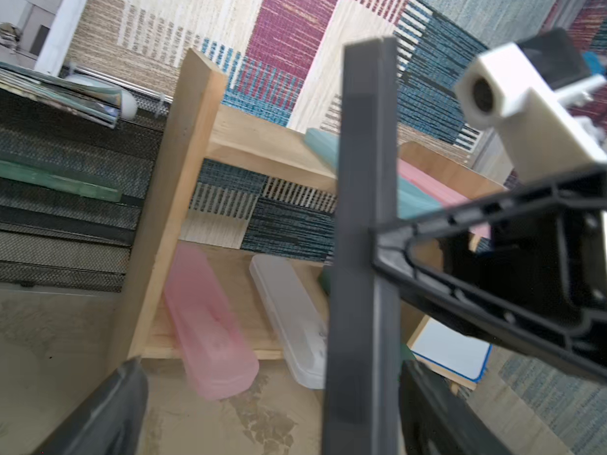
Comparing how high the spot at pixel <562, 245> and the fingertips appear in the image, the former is higher.
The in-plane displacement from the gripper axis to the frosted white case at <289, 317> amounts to 17 mm right and 248 mm down.
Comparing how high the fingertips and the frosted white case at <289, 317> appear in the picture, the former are lower.
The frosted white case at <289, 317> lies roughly 355 mm from the fingertips.
